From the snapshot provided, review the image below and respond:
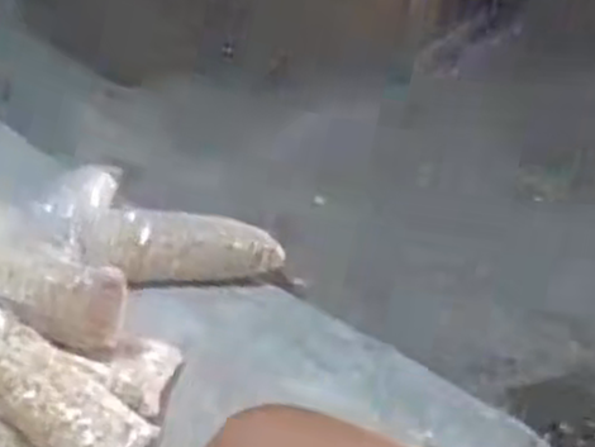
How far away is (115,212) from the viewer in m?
1.068

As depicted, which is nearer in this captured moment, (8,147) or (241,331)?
(241,331)

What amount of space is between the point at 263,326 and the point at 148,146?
17.43 inches

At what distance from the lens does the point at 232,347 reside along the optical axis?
97.1 cm

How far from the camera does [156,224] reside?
105.6cm

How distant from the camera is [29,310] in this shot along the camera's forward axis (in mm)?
861

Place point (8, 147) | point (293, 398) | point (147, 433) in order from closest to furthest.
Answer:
point (147, 433)
point (293, 398)
point (8, 147)

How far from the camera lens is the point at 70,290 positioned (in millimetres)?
876

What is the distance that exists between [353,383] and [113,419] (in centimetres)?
24.4

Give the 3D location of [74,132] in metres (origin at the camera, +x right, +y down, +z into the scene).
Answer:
(-0.312, -0.126, 1.352)

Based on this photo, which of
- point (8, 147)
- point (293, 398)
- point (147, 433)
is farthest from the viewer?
point (8, 147)

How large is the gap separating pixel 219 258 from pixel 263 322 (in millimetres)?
98

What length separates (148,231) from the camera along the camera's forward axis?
41.54 inches

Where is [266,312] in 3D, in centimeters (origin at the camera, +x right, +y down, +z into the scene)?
(-3.3, 9.3, 101.1)

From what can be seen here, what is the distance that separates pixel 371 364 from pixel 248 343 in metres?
0.124

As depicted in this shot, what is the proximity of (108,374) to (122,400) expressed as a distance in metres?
0.031

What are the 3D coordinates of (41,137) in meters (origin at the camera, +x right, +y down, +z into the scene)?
(-0.357, -0.119, 1.346)

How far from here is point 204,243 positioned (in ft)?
3.466

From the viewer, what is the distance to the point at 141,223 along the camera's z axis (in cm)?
105.3

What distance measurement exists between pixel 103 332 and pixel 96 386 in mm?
59

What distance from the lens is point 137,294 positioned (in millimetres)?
1011
